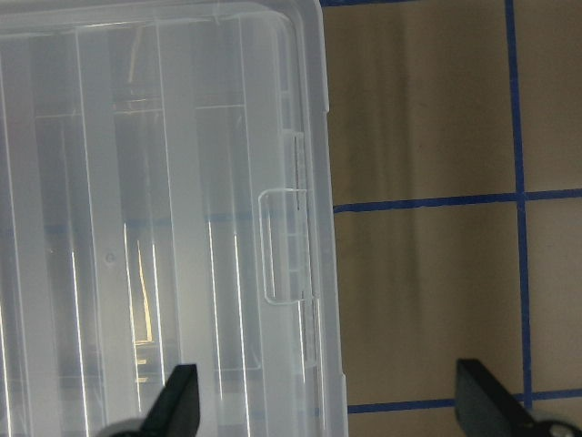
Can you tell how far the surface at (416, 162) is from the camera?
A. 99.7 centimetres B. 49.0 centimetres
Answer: B
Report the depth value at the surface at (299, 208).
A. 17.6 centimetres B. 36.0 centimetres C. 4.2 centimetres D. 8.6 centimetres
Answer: B
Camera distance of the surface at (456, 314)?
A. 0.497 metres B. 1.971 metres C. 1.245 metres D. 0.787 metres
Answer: A
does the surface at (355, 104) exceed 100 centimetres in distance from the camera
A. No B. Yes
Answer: A
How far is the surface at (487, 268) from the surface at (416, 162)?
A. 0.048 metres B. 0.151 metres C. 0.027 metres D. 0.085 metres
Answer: B
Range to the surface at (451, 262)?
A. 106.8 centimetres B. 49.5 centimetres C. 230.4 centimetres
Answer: B
